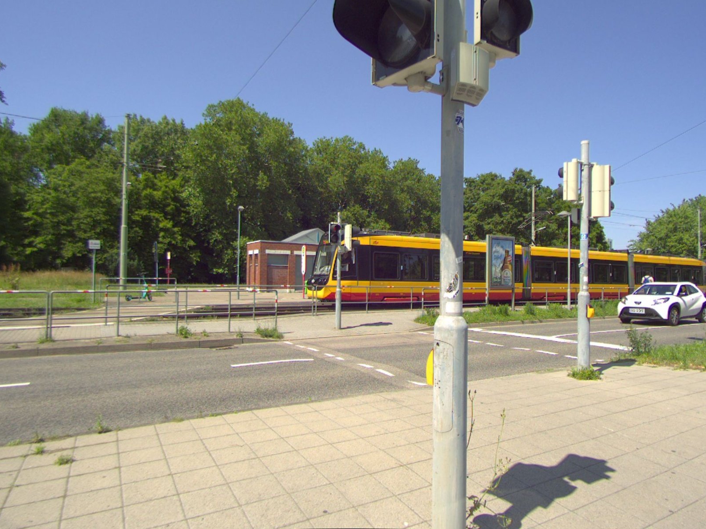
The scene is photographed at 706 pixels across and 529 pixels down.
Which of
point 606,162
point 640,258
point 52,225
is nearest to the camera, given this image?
point 606,162

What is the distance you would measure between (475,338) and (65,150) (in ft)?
210

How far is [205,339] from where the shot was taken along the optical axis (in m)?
10.1

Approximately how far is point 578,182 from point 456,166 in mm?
5164

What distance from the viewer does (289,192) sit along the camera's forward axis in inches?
2327

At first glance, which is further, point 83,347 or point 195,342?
point 195,342

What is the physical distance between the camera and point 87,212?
44003mm

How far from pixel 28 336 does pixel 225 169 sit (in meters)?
42.3

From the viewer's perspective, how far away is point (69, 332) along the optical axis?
9853 mm

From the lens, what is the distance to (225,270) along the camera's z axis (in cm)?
5170

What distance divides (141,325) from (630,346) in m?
11.1

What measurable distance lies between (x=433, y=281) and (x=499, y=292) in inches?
931

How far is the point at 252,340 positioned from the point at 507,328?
24.5 feet

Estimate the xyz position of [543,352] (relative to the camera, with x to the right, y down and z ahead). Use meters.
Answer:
(3.86, 1.71, 8.79)

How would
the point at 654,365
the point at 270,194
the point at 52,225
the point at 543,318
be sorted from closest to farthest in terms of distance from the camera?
the point at 654,365
the point at 543,318
the point at 52,225
the point at 270,194

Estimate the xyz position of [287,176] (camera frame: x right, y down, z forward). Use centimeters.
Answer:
(-938, -1211, 6209)

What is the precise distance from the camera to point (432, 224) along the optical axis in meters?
1.95

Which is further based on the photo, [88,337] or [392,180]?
[392,180]

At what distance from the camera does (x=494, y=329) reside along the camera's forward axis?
12885 millimetres

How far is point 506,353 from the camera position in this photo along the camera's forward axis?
8.42 m

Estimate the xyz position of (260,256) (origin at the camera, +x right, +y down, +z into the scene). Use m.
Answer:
(-6.12, -0.48, 28.64)

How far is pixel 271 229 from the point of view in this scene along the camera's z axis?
57.8 m
